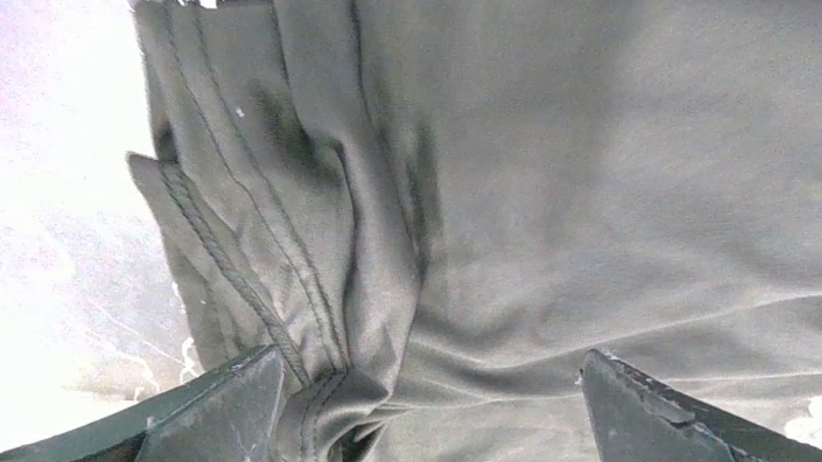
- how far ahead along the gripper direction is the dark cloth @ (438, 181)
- ~0.05 m.
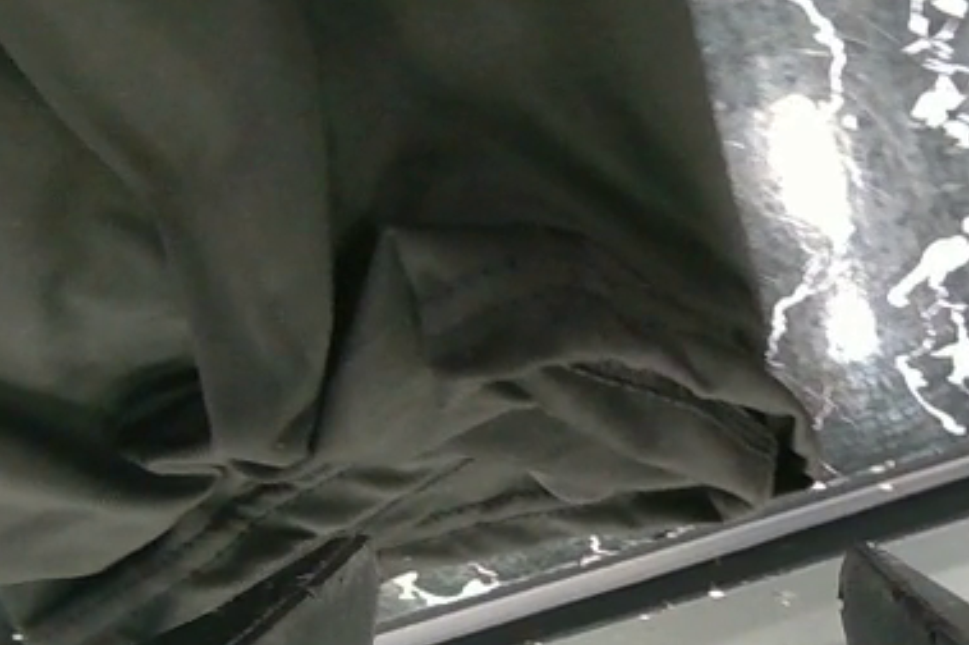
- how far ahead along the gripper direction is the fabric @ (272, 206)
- ~0.03 m.
